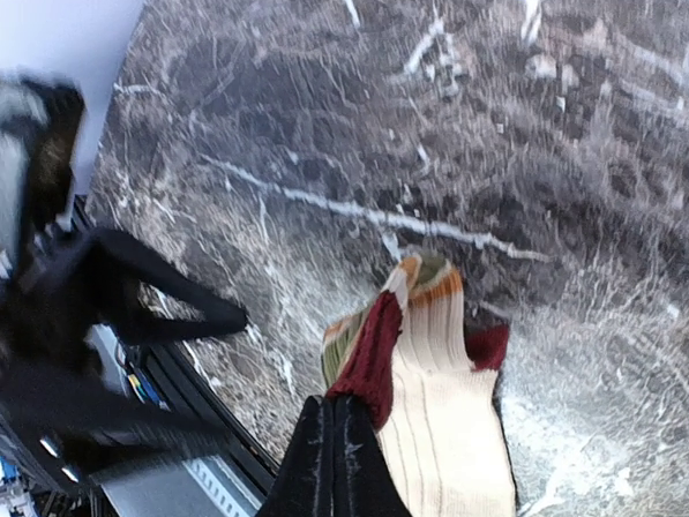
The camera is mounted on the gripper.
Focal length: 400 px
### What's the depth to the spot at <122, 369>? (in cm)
about 43.7 cm

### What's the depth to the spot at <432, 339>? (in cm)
about 20.5 cm

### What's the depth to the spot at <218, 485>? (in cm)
about 33.6 cm

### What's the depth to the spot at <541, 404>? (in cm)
about 18.0 cm

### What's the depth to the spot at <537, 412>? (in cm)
about 18.1 cm

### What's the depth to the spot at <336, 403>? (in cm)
about 6.9 cm

